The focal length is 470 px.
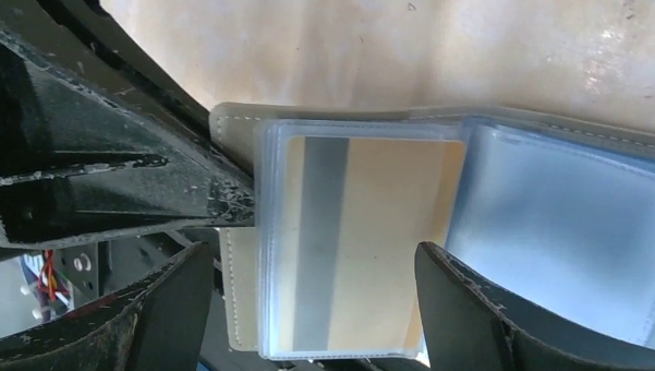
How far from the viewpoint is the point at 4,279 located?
484 mm

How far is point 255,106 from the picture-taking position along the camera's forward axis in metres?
0.141

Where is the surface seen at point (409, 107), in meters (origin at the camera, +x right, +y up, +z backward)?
(0.030, 0.029, -0.173)

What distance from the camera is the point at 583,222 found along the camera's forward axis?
0.445 feet

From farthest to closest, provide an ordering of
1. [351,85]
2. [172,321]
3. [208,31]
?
[208,31] > [351,85] > [172,321]

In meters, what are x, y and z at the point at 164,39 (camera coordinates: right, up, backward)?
(-0.086, 0.077, -0.247)

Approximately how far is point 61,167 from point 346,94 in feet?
0.343

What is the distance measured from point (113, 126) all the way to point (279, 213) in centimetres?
5.4

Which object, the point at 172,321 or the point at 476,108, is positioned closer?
the point at 172,321

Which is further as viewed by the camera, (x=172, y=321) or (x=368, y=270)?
(x=368, y=270)

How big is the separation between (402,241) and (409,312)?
0.030 m

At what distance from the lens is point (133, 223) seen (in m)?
0.146

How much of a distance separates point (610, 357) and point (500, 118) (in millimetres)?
97

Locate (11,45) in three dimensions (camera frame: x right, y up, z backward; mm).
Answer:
(-75, 33, -111)

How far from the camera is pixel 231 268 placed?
158mm

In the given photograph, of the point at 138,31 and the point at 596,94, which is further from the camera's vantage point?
the point at 138,31

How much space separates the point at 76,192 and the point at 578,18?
15.9 cm

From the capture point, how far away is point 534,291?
0.487 ft

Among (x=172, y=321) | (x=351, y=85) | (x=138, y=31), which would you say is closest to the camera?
(x=172, y=321)

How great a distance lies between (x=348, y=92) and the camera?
0.614 feet

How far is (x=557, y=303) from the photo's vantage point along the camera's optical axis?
0.145 meters

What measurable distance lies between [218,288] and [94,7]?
172 mm

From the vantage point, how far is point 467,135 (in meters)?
0.148
